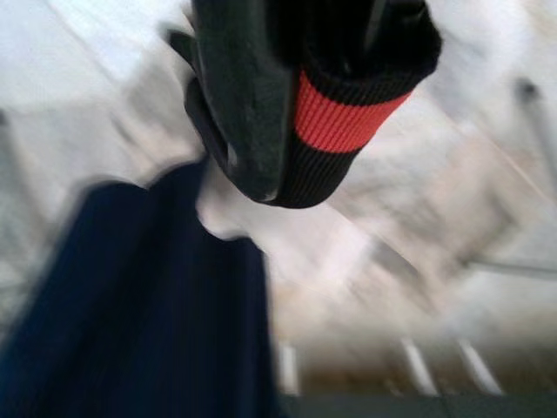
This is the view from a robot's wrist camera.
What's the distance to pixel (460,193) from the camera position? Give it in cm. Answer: around 80.2 centimetres
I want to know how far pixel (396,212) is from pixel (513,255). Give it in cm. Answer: around 35.4 centimetres
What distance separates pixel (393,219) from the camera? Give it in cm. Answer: around 83.5 centimetres
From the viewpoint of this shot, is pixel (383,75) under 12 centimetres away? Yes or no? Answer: yes
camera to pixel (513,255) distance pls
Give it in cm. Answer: around 89.4 centimetres
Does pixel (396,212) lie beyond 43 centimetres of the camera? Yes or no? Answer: yes
